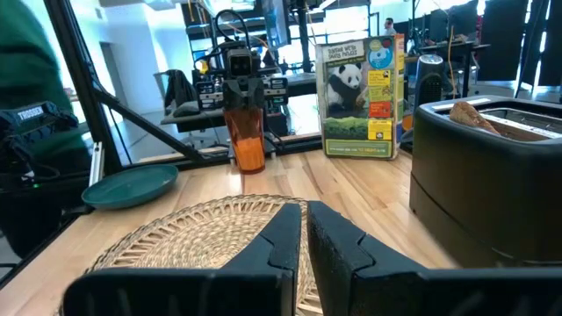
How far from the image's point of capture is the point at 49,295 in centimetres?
36.1

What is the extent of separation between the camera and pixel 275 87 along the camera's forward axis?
23.07 inches

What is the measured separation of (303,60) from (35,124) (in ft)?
3.989

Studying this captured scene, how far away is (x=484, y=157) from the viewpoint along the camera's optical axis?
0.260 m

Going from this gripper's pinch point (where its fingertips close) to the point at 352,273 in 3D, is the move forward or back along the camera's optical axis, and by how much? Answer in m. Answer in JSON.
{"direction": "back", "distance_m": 0.043}

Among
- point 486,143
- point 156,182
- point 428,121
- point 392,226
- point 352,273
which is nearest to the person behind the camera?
point 352,273

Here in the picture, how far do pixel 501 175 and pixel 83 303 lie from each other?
0.301 meters

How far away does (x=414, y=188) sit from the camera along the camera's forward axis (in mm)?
421

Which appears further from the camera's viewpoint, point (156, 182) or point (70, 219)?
point (156, 182)

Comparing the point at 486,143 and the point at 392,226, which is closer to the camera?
the point at 486,143

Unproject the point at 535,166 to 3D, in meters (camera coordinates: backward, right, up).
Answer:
(-0.218, 0.198, -0.005)

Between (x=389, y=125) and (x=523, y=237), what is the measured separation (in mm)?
403

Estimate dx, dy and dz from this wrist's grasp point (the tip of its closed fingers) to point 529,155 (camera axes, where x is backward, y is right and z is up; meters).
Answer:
(-0.111, 0.185, 0.022)

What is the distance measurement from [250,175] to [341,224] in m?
0.584

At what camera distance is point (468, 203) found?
11.51 inches

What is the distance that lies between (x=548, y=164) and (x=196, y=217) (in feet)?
1.499

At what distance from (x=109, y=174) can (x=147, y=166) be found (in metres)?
0.111

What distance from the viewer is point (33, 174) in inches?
29.10

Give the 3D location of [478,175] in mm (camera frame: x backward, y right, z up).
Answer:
(-271, 191, -14)

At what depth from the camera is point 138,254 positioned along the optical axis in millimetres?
411

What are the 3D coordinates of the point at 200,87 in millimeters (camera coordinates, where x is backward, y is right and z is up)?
(-556, -154, 143)

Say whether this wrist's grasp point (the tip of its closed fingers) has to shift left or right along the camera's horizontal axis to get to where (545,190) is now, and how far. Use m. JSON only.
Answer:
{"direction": "right", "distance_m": 0.196}

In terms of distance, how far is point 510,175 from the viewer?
0.235 m

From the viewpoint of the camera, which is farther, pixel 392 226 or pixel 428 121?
pixel 392 226

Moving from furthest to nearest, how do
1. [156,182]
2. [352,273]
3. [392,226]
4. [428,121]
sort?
[156,182] > [392,226] > [428,121] > [352,273]

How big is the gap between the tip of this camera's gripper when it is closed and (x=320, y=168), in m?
0.546

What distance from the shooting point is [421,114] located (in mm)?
371
